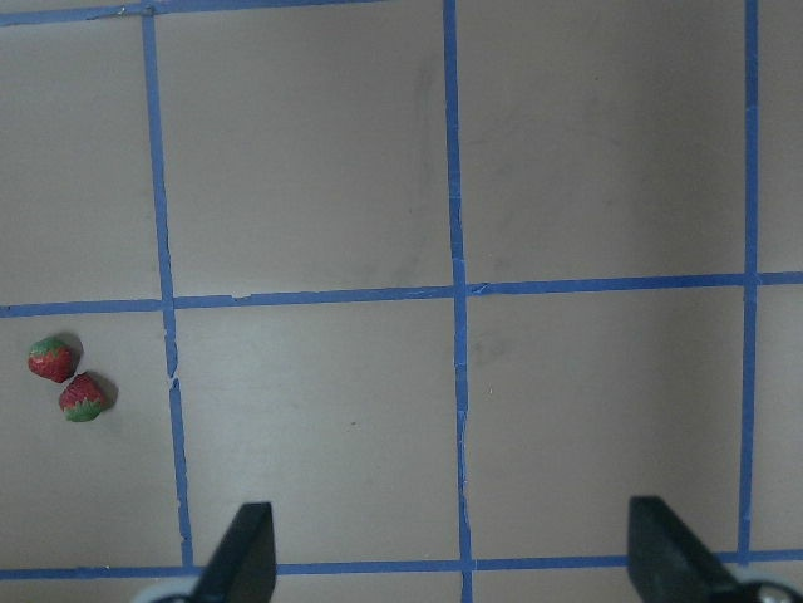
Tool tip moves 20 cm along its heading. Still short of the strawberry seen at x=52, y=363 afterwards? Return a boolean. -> true
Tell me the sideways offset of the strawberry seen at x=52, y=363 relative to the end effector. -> left 29.9 cm
